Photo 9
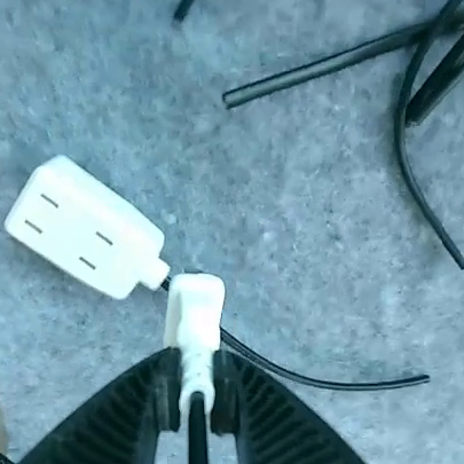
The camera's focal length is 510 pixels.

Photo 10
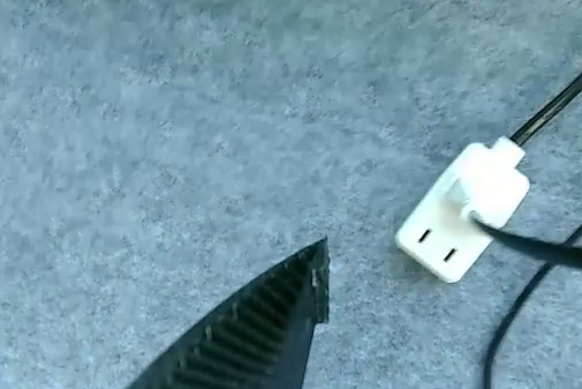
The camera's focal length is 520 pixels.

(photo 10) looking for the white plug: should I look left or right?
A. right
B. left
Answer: A. right
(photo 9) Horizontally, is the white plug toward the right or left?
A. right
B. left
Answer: B. left
